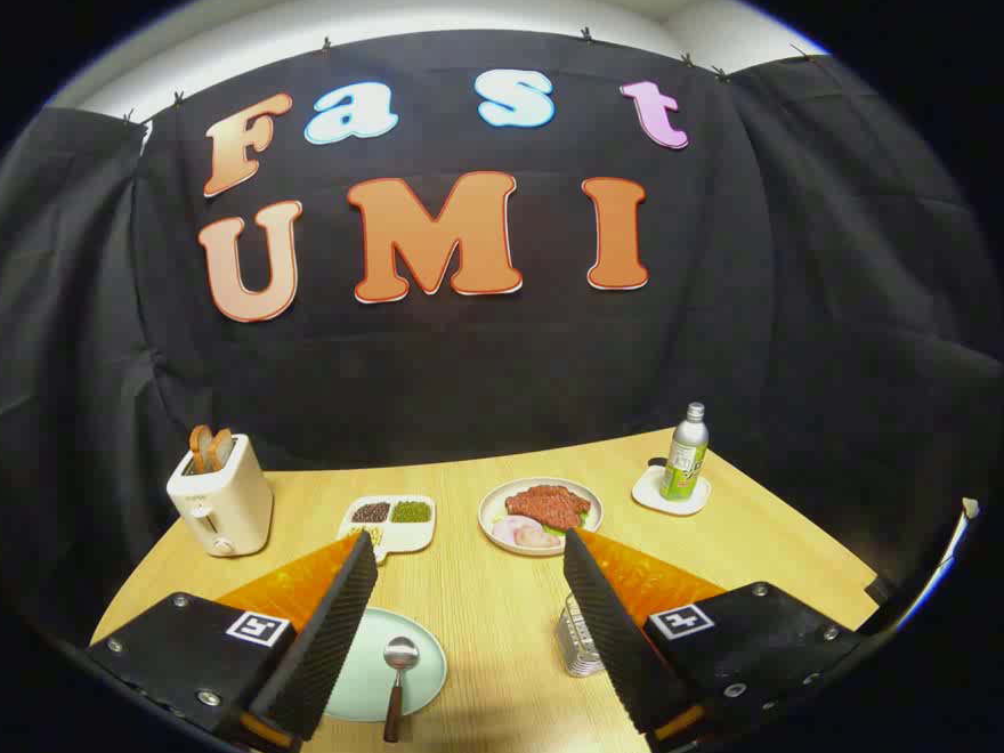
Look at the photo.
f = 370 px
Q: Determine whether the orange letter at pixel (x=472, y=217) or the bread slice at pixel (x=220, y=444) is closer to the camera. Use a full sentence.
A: Comparing the orange letter at pixel (x=472, y=217) and the bread slice at pixel (x=220, y=444), the smaller distance from the camera belongs to the bread slice.
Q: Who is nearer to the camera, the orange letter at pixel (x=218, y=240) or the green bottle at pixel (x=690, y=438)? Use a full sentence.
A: Measured from the camera, the closer of the orange letter at pixel (x=218, y=240) and the green bottle at pixel (x=690, y=438) is the green bottle.
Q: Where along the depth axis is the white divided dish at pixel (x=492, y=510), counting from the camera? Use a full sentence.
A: The distance between the camera and the white divided dish at pixel (x=492, y=510) comes out to 0.581 m.
